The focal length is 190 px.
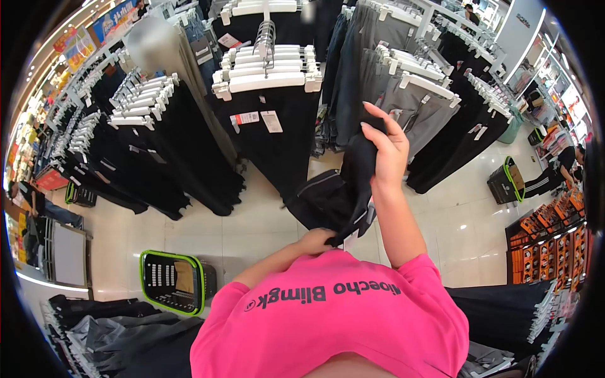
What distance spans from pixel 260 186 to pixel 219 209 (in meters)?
0.434

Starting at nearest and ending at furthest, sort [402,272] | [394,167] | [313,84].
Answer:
1. [394,167]
2. [402,272]
3. [313,84]

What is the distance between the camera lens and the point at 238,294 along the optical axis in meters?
0.306

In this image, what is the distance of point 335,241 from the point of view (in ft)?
1.745

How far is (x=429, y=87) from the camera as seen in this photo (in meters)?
0.485

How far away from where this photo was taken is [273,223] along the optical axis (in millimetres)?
1528

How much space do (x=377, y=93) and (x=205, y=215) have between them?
4.953ft

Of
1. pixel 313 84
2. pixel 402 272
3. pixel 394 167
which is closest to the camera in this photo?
pixel 394 167

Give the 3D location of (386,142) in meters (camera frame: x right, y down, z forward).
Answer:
(0.112, -0.058, 0.243)

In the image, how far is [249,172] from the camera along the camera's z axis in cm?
167.2

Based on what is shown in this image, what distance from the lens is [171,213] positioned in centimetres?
146.9

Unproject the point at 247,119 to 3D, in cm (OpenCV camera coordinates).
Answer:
(-18.2, -21.4, 58.2)

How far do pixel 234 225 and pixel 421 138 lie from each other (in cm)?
140.8

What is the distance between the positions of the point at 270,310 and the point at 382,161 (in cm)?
25.5

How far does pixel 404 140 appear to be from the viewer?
24.9 cm

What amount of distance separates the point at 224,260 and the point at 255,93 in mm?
1356

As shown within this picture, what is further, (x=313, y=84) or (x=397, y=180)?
(x=313, y=84)

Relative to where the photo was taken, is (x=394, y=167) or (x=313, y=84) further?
(x=313, y=84)

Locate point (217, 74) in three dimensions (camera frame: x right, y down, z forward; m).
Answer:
(-0.241, -0.312, 0.439)

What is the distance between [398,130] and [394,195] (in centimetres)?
9.7

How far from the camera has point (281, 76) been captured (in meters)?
0.447

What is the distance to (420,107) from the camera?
0.589 meters
